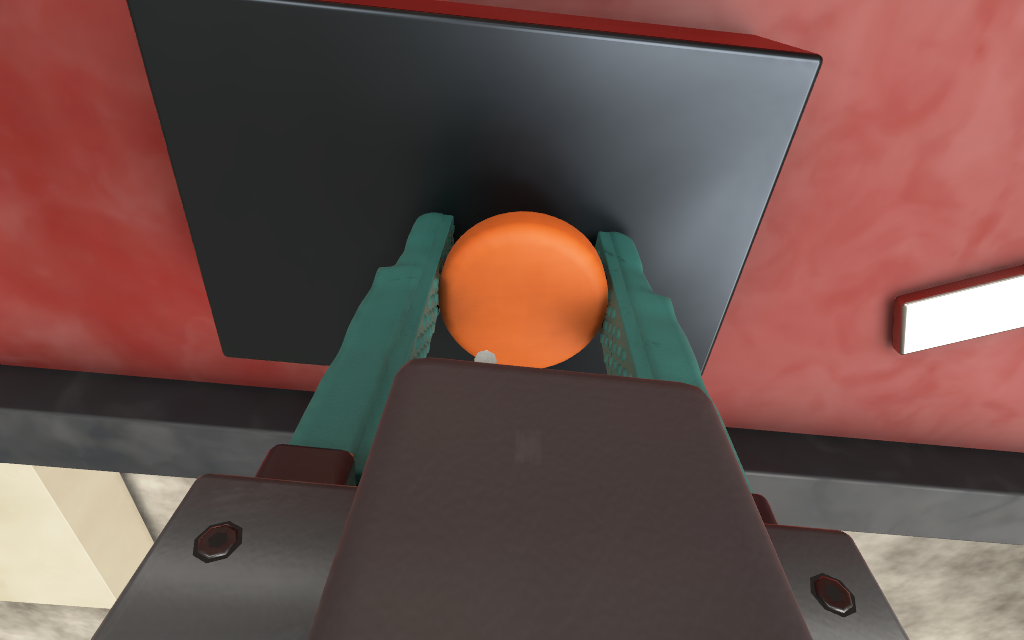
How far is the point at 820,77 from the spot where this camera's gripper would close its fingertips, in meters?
0.122

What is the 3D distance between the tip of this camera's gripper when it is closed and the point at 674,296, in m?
0.054

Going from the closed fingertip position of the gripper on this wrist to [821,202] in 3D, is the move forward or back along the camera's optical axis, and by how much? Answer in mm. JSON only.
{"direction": "forward", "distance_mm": 41}

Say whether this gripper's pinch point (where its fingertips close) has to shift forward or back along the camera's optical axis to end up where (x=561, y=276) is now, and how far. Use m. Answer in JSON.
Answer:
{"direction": "back", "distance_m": 0.040}

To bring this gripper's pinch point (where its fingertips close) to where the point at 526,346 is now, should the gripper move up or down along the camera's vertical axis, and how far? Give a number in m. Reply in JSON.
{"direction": "down", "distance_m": 0.030}

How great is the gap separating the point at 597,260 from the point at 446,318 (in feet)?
0.135

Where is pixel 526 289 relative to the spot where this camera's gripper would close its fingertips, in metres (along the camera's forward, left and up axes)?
(-0.037, 0.000, -0.016)

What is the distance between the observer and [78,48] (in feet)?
0.603

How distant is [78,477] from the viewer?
4.706 feet

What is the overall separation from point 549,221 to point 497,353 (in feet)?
0.125

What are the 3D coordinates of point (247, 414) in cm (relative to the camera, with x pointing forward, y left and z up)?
(25.4, 12.8, -4.6)

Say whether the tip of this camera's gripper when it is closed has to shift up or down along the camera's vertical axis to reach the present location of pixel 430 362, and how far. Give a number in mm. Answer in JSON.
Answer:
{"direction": "down", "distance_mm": 27}

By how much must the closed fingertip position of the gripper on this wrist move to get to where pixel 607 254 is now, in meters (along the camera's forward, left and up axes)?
(-0.018, -0.024, -0.005)

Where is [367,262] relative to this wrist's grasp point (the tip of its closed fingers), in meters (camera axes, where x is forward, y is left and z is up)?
(0.005, 0.051, -0.004)

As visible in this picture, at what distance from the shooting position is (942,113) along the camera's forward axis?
0.618 feet

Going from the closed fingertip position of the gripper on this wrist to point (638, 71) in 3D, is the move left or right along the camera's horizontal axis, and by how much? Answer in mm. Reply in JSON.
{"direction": "right", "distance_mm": 30}

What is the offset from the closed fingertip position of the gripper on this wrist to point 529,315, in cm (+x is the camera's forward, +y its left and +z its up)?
(-3.3, -0.1, -2.2)

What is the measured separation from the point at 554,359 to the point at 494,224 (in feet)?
0.133

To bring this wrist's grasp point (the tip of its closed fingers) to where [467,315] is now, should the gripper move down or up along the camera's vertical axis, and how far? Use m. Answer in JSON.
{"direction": "down", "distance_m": 0.022}

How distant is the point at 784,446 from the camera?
270mm
